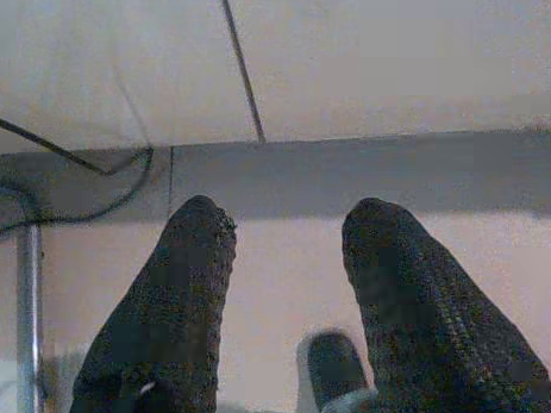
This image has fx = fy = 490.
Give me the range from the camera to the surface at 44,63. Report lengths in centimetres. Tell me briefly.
Looks like 42.5 cm.

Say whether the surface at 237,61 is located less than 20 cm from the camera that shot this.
no

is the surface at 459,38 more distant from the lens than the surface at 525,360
yes

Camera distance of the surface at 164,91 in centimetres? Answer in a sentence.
The surface at 164,91 sits about 48.4 cm away.

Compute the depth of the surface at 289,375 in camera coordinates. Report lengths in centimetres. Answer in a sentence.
The surface at 289,375 sits about 62.9 cm away.

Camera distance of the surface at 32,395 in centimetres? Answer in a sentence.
It's about 62.3 cm away.

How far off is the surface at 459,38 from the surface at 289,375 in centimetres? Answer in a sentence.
The distance is about 44.6 cm.

